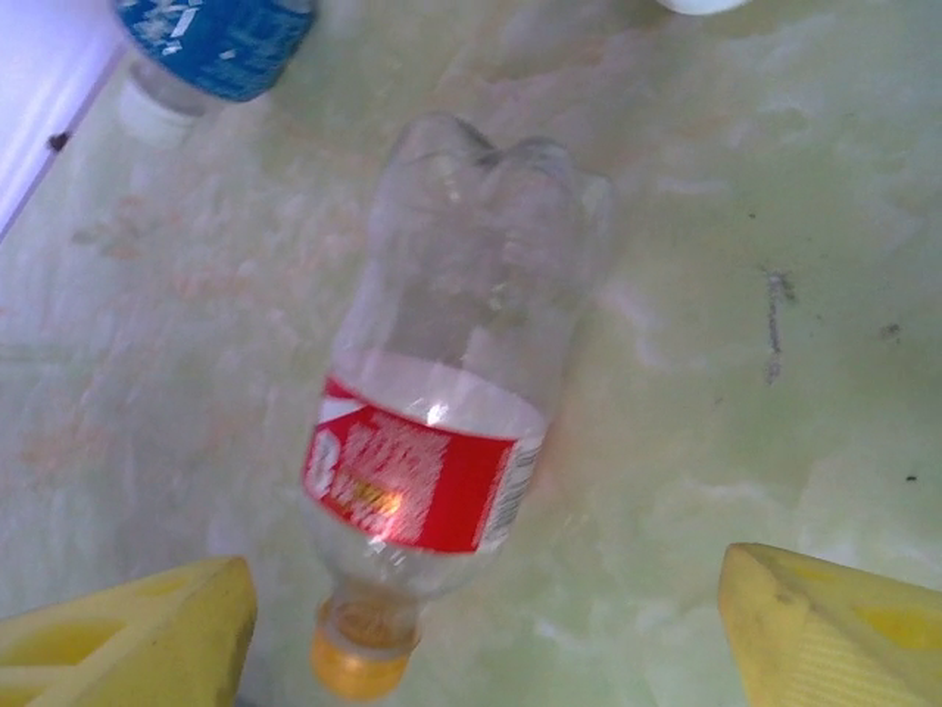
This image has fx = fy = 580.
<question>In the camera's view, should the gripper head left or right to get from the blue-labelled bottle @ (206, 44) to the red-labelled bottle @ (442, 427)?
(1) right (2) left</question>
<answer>1</answer>
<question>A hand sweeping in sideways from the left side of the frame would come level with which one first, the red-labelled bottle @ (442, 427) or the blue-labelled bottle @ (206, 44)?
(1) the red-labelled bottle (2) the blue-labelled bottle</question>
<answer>2</answer>
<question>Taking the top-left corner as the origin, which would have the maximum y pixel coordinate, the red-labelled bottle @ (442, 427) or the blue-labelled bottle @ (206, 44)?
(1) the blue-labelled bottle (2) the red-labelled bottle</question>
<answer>2</answer>
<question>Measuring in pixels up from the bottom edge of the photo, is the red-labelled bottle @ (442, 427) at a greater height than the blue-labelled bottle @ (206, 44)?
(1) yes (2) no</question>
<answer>2</answer>
